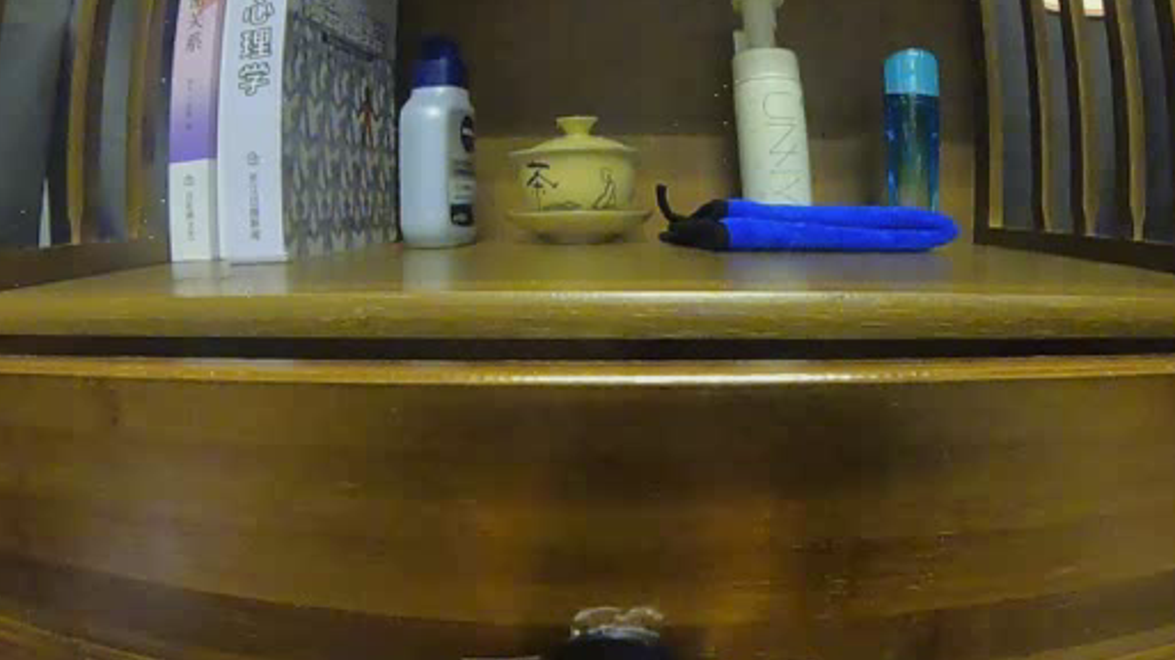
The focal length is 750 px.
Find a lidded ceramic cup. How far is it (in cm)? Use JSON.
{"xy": [578, 177], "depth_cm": 40.0}
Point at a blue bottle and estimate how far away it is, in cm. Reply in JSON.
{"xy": [912, 122], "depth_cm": 40.6}
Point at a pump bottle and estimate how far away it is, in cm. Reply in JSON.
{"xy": [766, 104], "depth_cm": 41.9}
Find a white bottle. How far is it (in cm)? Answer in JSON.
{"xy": [440, 154], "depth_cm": 38.7}
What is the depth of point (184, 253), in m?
0.371
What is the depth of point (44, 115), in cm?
26.7
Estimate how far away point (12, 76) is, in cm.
24.4
